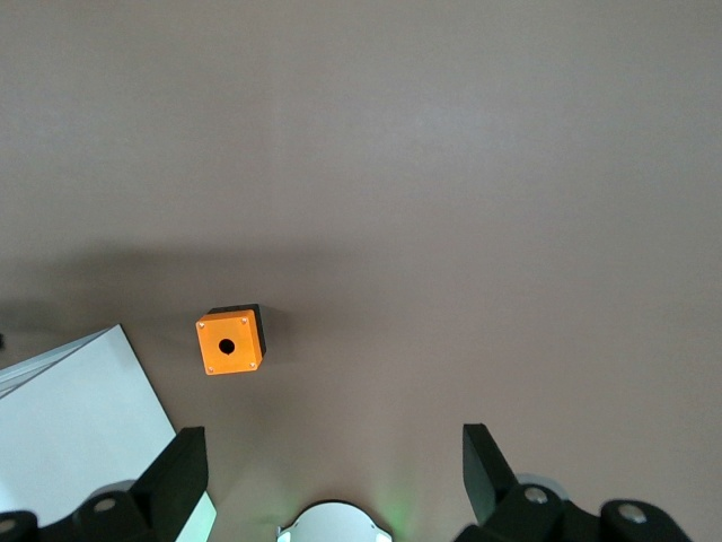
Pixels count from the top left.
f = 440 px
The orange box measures 0.083 meters across.
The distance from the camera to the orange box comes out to 0.584 meters.
